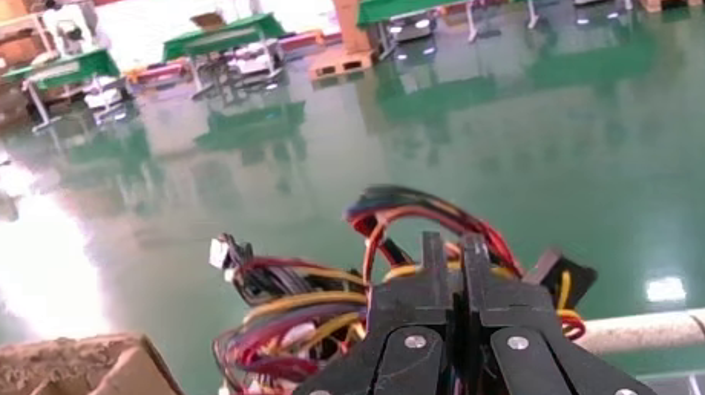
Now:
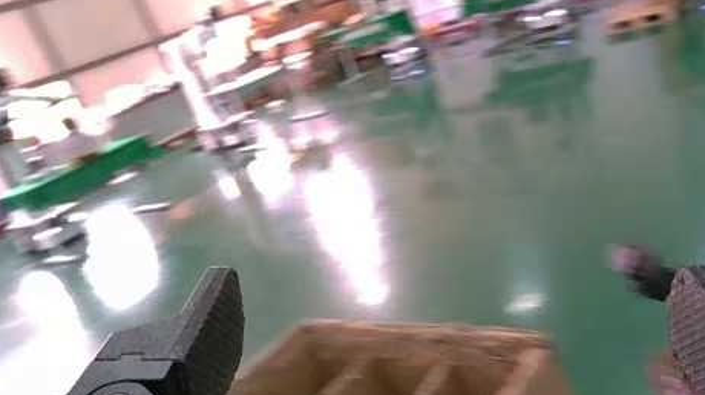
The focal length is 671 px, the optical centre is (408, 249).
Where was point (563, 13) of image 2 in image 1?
[270, 58]
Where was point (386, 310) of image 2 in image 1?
hidden
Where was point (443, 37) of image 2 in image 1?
[150, 80]
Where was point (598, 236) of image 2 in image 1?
hidden
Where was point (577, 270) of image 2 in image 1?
hidden
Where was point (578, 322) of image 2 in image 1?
hidden
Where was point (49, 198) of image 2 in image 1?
out of view
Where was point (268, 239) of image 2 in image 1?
out of view
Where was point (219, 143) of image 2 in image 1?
out of view
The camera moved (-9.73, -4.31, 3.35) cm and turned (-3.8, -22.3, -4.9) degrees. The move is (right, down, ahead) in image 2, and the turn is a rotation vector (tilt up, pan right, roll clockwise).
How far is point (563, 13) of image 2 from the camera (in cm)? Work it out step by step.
Match in image 1: (270, 58)
Lens distortion: small
With the camera's turn undone = (270, 58) rotated by (3.8, 22.3, 4.9) degrees = (554, 8)
Parallax in x = 554 - 563 = -9 px, too small to triangulate
Depth by eye ≈ 693.7 cm
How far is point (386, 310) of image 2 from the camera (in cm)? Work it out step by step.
Match in image 1: hidden, so can't triangulate
Depth by eye ≈ 286.8 cm
